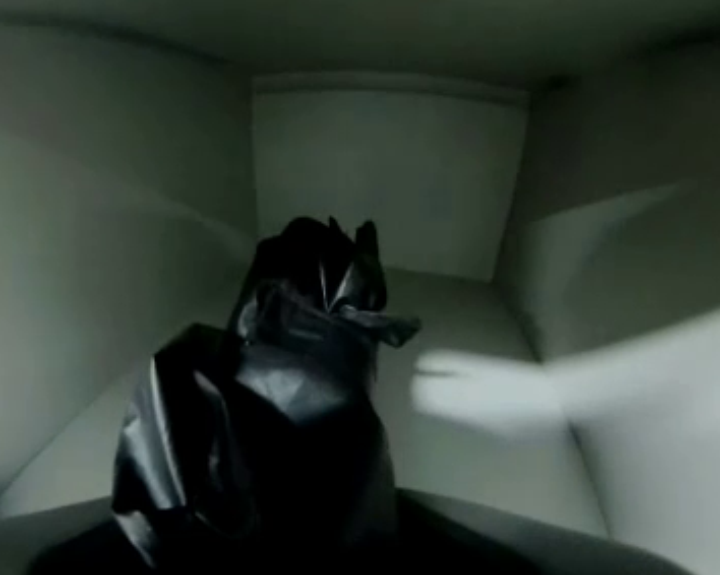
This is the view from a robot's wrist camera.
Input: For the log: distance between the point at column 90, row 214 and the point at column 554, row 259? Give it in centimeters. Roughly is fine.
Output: 31 centimeters
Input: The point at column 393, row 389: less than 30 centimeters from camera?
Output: Yes
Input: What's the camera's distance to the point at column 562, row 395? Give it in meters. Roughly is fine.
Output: 0.19 meters
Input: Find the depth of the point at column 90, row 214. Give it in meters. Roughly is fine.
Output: 0.13 meters
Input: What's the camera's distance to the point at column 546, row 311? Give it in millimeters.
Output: 234 millimeters
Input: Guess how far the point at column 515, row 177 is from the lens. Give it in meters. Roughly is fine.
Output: 0.32 meters
